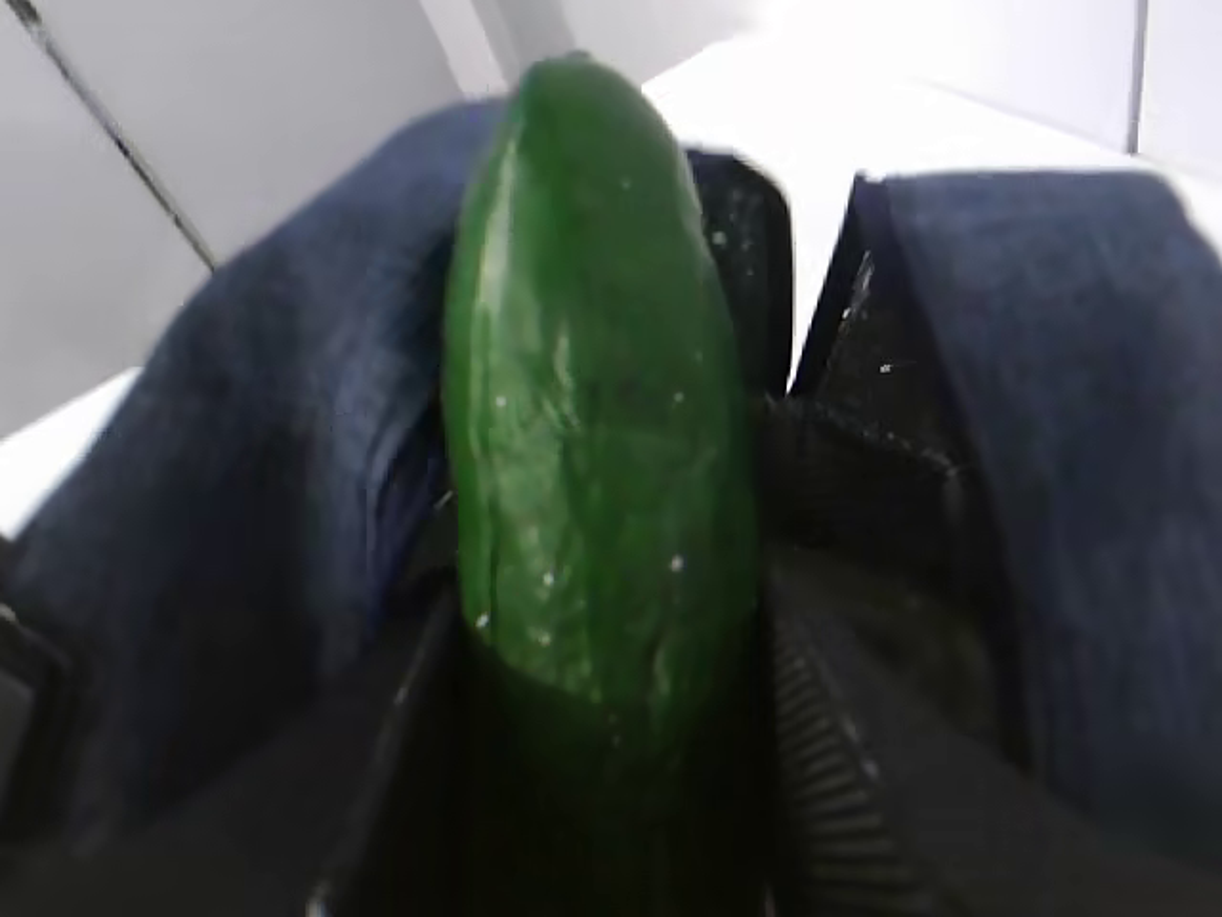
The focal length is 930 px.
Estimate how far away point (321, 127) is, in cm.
103.0
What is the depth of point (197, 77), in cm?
94.4
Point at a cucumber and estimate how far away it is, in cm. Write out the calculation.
Position in the image: (596, 405)
Edges: (455, 495), (748, 483)
Span in pixels = sqrt((748 - 455)**2 + (495 - 483)**2) = 293 px
True span ~ 3.1 cm
Distance from the camera = focal length * true span / span in pixels = 930 * 3.1 / 293 = 9.8 cm
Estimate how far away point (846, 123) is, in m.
0.529
